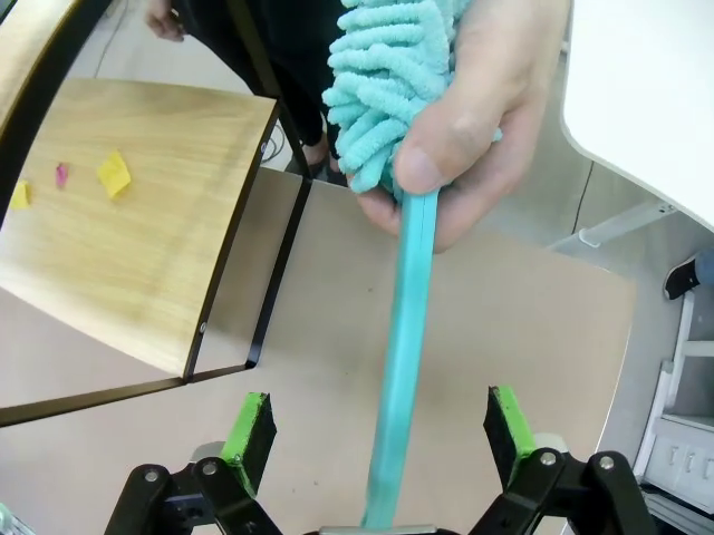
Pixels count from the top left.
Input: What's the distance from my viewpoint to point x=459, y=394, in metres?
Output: 0.391 m
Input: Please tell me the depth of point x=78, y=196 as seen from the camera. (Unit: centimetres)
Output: 26.1 cm
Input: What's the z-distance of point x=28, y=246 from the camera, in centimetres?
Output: 25.7 cm
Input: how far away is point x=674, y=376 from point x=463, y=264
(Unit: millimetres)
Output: 1458 mm
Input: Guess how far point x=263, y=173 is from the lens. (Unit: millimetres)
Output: 425 mm
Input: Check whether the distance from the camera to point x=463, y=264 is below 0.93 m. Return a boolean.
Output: true
